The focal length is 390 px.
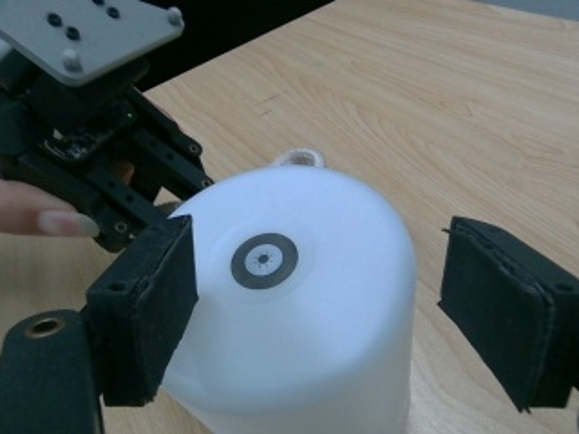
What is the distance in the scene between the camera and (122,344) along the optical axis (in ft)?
0.21

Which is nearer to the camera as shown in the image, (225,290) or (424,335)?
(225,290)

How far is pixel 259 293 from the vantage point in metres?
0.10

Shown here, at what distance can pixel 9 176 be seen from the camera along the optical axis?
163 mm

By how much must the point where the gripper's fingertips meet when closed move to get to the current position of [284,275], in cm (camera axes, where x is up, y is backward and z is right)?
(-0.7, 0.7, -0.9)

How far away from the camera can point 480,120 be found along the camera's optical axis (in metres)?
0.32

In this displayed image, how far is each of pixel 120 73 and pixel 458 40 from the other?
36.8 cm

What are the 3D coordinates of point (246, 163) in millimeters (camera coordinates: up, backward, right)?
(46, -339, -37)

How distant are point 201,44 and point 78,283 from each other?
46.5 cm

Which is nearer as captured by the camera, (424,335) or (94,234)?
(94,234)

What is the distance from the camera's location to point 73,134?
6.74 inches

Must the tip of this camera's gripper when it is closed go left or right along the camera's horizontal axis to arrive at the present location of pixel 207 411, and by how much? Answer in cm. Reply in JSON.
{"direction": "left", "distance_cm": 2.7}

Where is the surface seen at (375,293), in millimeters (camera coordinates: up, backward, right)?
(-19, -96, 21)

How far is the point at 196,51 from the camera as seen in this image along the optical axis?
621 millimetres

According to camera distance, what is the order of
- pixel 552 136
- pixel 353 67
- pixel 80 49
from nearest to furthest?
1. pixel 80 49
2. pixel 552 136
3. pixel 353 67

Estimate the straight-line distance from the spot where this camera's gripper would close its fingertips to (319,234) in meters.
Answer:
0.004

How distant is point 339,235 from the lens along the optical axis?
0.11 metres

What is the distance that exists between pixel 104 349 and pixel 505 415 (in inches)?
7.08

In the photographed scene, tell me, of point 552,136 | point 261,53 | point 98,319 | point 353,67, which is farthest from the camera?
point 261,53

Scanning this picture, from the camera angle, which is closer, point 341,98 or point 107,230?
point 107,230

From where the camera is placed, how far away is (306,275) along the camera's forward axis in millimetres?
104

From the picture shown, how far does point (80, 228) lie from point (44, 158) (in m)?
0.03

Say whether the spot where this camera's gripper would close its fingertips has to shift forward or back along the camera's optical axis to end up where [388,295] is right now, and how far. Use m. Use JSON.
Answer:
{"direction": "back", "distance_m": 0.017}

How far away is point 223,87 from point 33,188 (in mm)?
309

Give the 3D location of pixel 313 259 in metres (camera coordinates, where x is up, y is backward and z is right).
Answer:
(-0.011, -0.106, 0.007)

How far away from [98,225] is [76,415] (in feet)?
0.44

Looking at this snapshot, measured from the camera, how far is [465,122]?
31.6 cm
